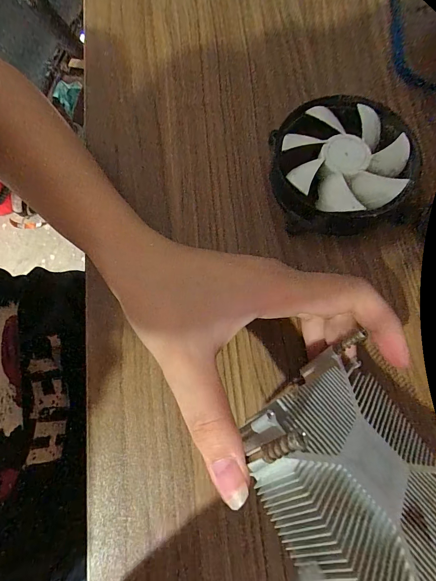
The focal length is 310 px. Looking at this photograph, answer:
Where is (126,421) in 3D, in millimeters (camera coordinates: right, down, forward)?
(-55, 78, 187)

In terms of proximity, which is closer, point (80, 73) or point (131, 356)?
point (131, 356)

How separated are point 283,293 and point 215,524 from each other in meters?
0.134

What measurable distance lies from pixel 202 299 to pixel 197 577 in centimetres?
15.1

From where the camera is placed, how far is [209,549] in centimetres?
16.9

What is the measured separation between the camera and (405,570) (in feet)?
0.348

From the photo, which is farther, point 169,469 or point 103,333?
point 103,333

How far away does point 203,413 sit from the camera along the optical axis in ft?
0.388

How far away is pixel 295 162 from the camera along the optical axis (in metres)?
0.213

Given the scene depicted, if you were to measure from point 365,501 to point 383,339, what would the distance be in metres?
0.067

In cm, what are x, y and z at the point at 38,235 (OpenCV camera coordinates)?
(-61.7, -18.9, 108.1)

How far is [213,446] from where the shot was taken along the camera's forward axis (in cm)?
11.5

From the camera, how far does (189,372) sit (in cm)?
12.5

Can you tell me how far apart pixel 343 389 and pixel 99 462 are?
143mm

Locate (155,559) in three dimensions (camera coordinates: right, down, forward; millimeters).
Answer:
(-33, 144, 168)

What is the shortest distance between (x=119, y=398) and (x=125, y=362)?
0.070ft

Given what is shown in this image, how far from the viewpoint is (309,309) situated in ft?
0.461

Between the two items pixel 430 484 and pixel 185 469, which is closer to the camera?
pixel 430 484

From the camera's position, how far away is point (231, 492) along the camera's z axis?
10.9cm

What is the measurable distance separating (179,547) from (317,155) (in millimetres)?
250

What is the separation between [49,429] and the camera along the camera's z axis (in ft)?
0.935

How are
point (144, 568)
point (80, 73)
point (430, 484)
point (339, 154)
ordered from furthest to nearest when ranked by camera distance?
1. point (80, 73)
2. point (339, 154)
3. point (144, 568)
4. point (430, 484)

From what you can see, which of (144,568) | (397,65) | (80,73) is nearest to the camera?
(144,568)
